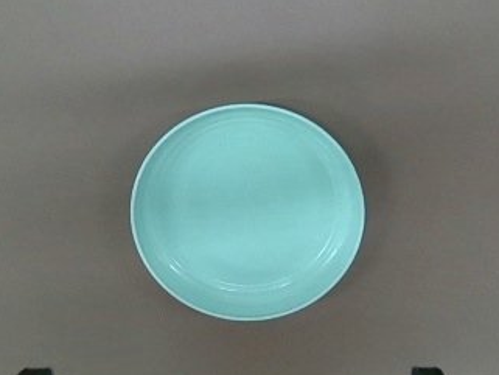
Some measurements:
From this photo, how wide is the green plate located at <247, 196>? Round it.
0.20 m.
